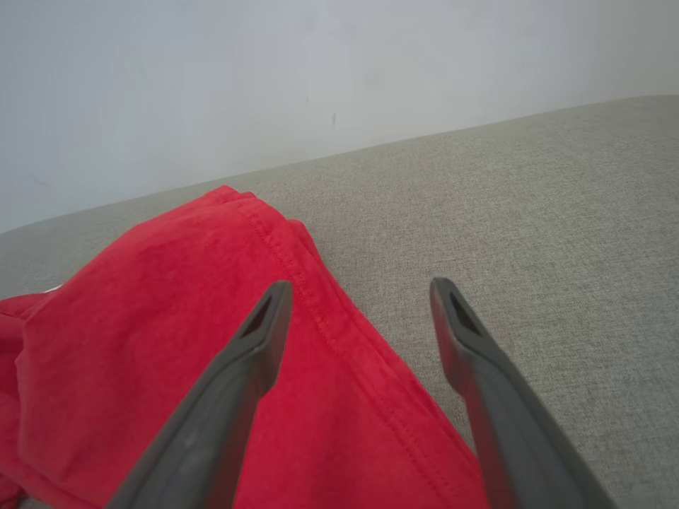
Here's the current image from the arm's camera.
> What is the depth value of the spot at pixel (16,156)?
621mm
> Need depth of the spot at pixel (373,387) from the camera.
157mm
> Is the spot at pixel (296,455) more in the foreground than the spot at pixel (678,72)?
Yes
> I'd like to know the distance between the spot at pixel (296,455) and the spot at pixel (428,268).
118mm
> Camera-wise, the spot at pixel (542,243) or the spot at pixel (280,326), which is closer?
The spot at pixel (280,326)
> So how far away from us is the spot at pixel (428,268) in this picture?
202mm
